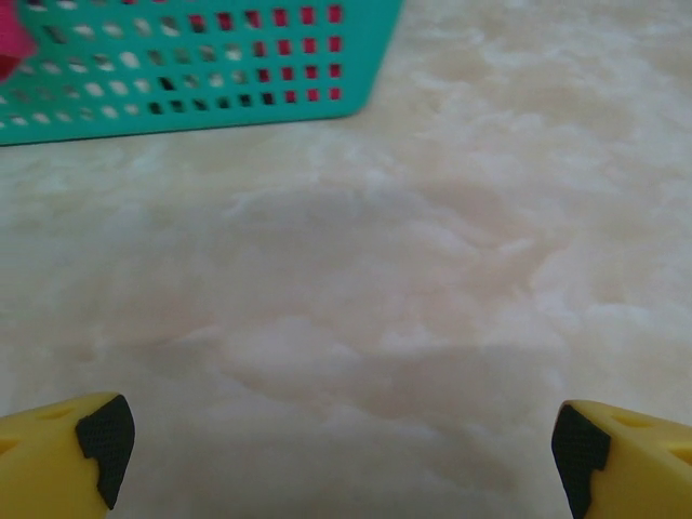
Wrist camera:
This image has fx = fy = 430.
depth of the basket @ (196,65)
0.176 metres

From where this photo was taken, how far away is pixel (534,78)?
0.243 metres

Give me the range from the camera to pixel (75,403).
0.084 metres

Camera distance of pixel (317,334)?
0.151 metres

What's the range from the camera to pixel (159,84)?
0.184 metres

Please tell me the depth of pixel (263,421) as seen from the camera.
0.133 metres

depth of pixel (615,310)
0.154 metres

